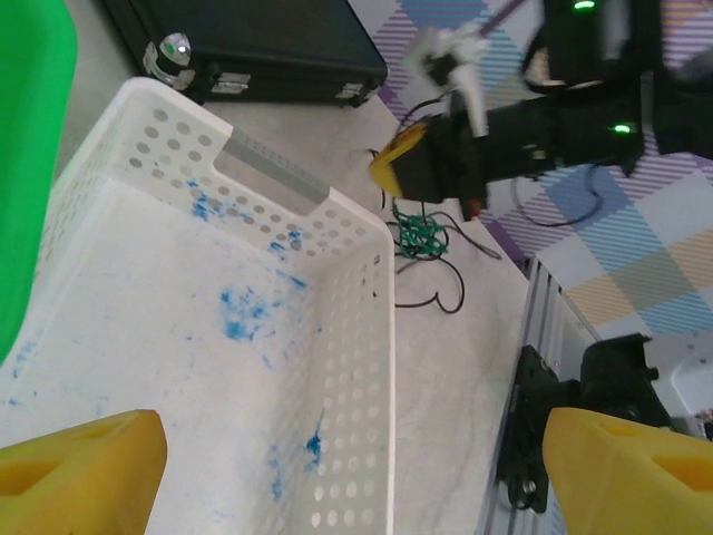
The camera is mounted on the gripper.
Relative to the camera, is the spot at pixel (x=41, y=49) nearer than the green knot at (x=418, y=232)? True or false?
true
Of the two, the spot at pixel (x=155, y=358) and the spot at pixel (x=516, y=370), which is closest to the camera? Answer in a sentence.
From the camera's viewpoint, the closer of the spot at pixel (x=155, y=358) and the spot at pixel (x=516, y=370) is the spot at pixel (x=155, y=358).
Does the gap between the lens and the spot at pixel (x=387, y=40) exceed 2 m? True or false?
false
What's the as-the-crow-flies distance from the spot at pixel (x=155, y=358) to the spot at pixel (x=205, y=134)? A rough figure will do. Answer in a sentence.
Measured point to point, the spot at pixel (x=155, y=358) and the spot at pixel (x=205, y=134) are 0.15 m apart.
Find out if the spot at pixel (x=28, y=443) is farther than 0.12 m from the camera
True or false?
false
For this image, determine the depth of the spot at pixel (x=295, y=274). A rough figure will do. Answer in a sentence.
The spot at pixel (x=295, y=274) appears at a camera distance of 0.38 m.
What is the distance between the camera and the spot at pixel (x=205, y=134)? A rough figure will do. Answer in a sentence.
The depth at the spot at pixel (x=205, y=134) is 0.28 m.
